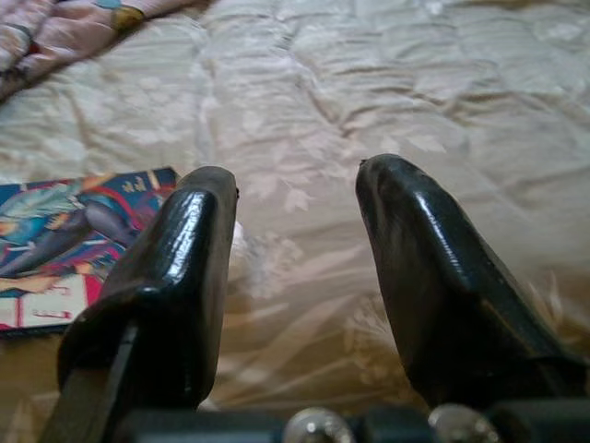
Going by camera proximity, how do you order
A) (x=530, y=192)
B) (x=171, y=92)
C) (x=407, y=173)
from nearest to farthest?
(x=407, y=173) → (x=530, y=192) → (x=171, y=92)

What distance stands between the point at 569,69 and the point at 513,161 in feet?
0.838

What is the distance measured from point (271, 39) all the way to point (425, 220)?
59.9cm

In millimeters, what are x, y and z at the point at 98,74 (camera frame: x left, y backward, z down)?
(265, -504, -198)

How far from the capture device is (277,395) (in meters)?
0.271

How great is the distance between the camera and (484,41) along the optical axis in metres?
0.590

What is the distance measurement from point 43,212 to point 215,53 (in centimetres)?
34.9

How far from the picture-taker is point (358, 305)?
0.956ft

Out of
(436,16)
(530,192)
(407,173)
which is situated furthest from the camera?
(436,16)

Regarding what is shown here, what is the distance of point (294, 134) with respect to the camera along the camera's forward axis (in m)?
0.422

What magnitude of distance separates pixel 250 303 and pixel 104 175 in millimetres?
188

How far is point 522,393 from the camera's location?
62mm

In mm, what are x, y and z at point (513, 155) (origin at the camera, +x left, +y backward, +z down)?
(-238, -401, -69)

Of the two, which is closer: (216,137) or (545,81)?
(216,137)

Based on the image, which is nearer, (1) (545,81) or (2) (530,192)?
(2) (530,192)

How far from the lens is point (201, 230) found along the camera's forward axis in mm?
66

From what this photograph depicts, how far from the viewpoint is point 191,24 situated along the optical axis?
62.3 centimetres

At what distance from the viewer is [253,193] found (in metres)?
0.356

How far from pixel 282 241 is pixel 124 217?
0.136 metres

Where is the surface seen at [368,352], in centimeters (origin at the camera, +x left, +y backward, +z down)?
(-5.6, -28.0, 10.0)

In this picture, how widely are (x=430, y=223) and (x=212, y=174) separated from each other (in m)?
0.046

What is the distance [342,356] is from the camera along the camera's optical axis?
0.915 feet

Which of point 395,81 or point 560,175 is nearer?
point 560,175
